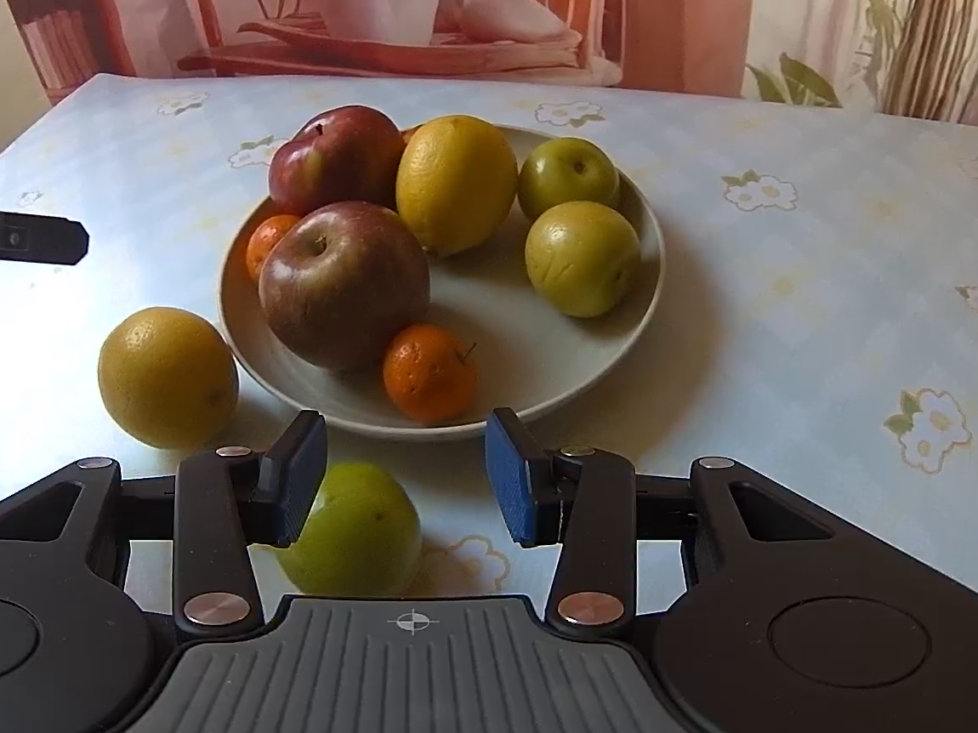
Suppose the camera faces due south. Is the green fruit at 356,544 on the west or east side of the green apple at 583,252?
east

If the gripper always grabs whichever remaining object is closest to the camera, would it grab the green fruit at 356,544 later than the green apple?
no

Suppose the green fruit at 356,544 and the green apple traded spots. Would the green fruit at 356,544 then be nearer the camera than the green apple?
no

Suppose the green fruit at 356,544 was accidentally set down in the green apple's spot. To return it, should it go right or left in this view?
left

